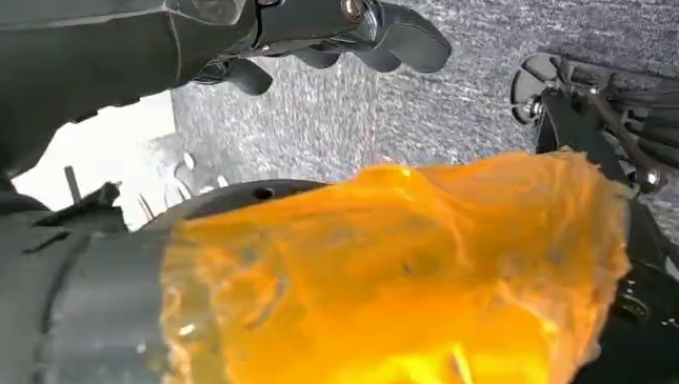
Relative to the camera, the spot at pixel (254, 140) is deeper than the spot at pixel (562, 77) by 63 cm.
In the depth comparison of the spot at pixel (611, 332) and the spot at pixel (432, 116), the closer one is the spot at pixel (611, 332).
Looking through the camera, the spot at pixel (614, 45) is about 55 cm away.
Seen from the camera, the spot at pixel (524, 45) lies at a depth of 62 cm.
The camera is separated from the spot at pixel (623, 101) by 53 cm.
